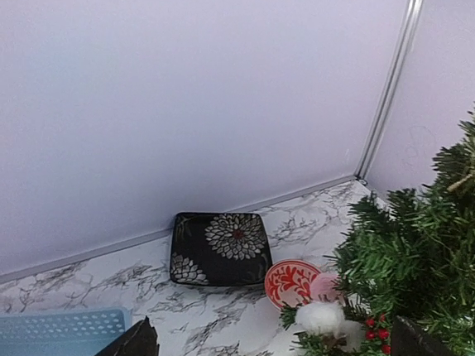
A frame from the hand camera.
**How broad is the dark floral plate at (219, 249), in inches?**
7.7in.

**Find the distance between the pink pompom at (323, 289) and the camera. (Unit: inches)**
15.8in.

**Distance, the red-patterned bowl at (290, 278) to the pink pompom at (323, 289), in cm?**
11.0cm.

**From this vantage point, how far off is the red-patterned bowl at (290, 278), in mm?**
502mm.

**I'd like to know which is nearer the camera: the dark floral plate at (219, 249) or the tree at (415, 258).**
The tree.

